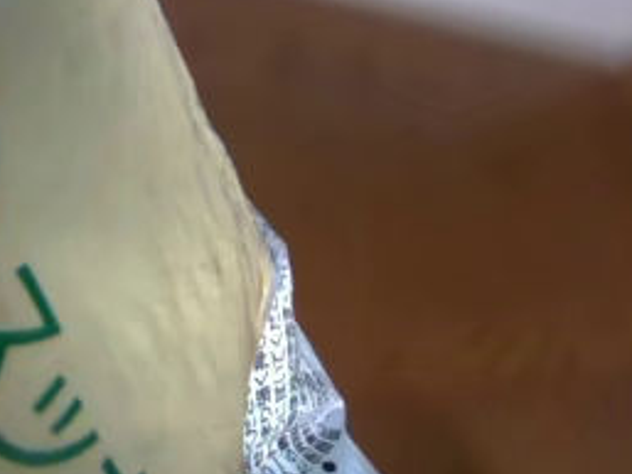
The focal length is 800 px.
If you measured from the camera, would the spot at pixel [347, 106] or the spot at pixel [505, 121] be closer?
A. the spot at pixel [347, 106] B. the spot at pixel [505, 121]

A

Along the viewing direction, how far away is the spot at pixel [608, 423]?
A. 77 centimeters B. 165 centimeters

A

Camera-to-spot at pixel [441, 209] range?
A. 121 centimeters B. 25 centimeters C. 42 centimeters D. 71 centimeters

D

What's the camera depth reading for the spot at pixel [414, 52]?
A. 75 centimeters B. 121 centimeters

A

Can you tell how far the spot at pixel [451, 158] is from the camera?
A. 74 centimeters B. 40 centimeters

A

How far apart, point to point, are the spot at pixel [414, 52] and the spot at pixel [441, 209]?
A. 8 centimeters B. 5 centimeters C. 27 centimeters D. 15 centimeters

D

